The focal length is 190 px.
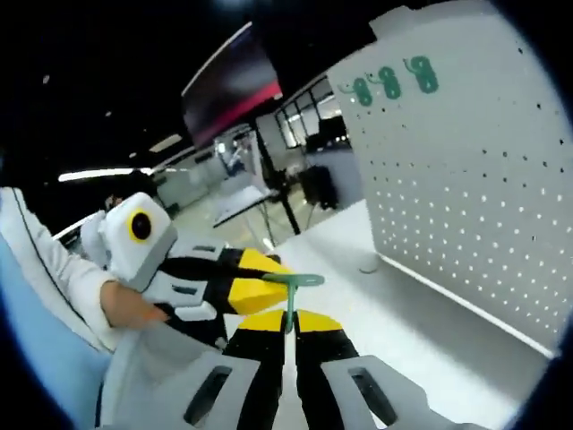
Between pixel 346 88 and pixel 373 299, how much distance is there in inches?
13.54

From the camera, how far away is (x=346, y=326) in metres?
0.258

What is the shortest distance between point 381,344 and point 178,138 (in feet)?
18.227

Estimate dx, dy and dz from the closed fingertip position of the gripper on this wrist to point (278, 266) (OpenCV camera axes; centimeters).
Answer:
(-2.0, -2.1, 1.5)

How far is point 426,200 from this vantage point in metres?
0.202

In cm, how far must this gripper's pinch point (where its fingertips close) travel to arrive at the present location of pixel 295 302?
24.3

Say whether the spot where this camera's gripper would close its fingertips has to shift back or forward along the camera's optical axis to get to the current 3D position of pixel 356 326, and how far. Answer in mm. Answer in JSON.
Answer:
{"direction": "forward", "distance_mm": 123}

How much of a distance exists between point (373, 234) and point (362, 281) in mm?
97

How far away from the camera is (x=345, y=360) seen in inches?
2.12

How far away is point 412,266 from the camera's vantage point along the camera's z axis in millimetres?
279

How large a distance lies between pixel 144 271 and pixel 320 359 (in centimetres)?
14.9

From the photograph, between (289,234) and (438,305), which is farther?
(289,234)

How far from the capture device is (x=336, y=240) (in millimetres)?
489

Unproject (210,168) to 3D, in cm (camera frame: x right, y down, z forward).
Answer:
(-223.3, -148.9, 487.7)

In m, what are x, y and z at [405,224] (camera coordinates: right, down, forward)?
(0.182, 0.004, 0.261)

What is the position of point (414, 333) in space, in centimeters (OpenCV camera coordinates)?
(17.8, 16.1, 19.3)

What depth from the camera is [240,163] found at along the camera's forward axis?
13.984 feet

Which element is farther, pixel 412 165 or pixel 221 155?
pixel 221 155

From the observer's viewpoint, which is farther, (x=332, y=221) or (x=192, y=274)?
(x=332, y=221)

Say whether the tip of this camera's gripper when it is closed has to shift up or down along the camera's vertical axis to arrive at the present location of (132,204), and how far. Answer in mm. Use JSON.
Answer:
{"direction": "up", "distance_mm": 69}

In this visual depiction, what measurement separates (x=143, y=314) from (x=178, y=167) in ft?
18.978

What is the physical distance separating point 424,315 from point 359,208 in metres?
0.436

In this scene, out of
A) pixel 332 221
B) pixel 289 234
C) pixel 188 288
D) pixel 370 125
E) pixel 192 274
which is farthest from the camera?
pixel 289 234

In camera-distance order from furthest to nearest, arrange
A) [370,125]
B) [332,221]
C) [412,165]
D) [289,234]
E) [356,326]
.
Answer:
[289,234] → [332,221] → [356,326] → [370,125] → [412,165]

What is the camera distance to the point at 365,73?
177 millimetres

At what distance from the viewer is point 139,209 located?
0.119 metres

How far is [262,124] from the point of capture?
4.612 metres
